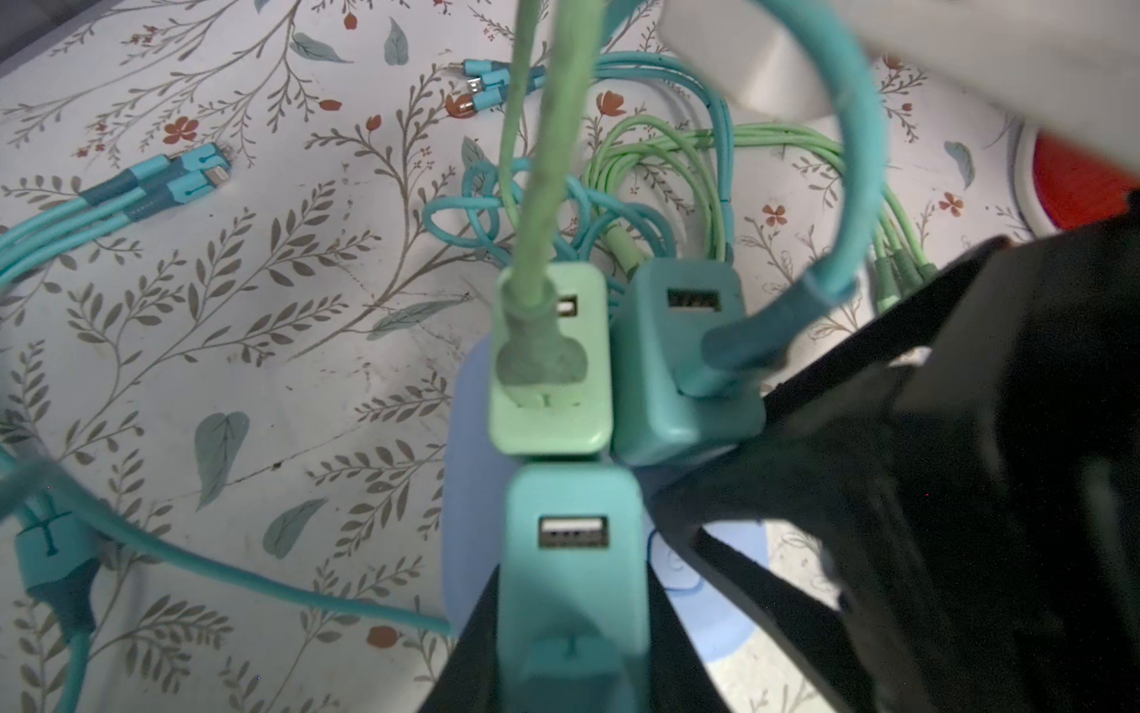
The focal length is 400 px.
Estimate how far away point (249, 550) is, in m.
0.138
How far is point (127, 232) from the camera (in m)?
0.168
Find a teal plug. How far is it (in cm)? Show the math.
Position in the image: (572, 642)
Opposite edges: (499, 588), (647, 587)
Span in the image = √((647 - 499)² + (588 - 587)²) = 148 px
Real span ≈ 2.6 cm
Distance from the camera = focal length · real span / span in the image = 400 · 2.6 / 148 = 7.0 cm
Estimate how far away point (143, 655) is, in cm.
12.8
